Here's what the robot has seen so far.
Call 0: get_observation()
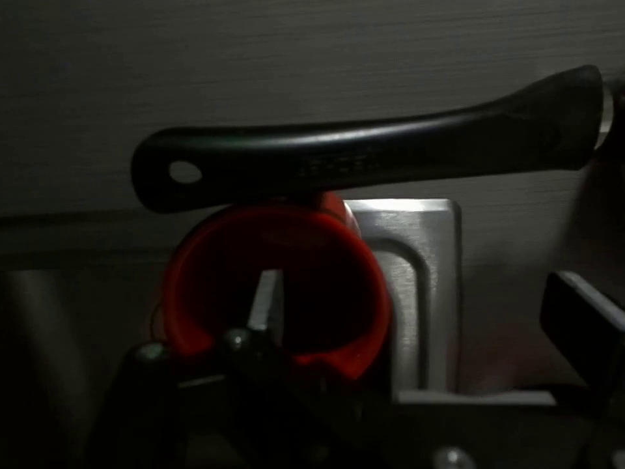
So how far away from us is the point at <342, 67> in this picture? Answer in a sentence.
The point at <342, 67> sits 23.5 centimeters from the camera.
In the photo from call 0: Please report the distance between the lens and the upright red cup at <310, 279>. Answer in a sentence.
From where the picture was taken, the upright red cup at <310, 279> is about 21.5 centimeters away.
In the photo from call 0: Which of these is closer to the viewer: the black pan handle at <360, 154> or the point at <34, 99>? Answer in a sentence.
For the black pan handle at <360, 154> versus the point at <34, 99>, closer to the camera is the black pan handle at <360, 154>.
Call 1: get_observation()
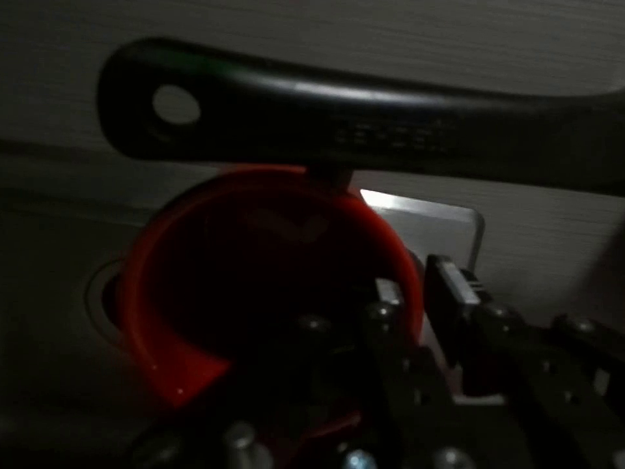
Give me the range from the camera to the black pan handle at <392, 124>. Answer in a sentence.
From where the picture was taken, the black pan handle at <392, 124> is about 12.3 centimeters away.
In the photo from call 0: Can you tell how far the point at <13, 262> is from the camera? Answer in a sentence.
The depth at the point at <13, 262> is 28.5 centimeters.
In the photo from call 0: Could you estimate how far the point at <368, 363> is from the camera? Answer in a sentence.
Judging by eye, the point at <368, 363> is 19.6 centimeters from the camera.
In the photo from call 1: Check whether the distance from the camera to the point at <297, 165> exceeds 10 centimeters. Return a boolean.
True
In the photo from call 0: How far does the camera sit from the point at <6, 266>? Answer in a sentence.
In camera coordinates, the point at <6, 266> has a depth of 28.6 centimeters.
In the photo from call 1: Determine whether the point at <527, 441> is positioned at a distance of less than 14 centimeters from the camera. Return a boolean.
True
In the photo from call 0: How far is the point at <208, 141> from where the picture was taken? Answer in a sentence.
The range from the camera to the point at <208, 141> is 16.6 centimeters.
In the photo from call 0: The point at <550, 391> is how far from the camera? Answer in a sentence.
The range from the camera to the point at <550, 391> is 30.8 centimeters.
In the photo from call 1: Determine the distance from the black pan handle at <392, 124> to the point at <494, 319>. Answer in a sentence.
Measured in 3D, the distance from the black pan handle at <392, 124> to the point at <494, 319> is 5.7 centimeters.
